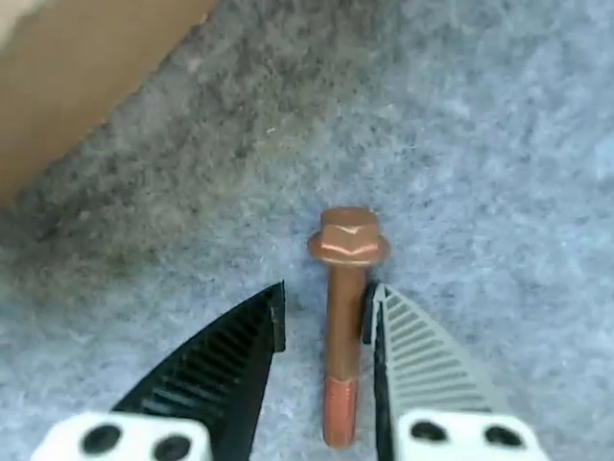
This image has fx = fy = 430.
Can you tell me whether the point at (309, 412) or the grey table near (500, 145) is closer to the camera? the grey table near (500, 145)
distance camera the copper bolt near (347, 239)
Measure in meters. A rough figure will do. 0.10 m
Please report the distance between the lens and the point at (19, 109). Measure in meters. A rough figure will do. 0.07 m
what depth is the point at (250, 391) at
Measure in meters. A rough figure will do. 0.09 m
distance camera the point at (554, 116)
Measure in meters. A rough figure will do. 0.10 m
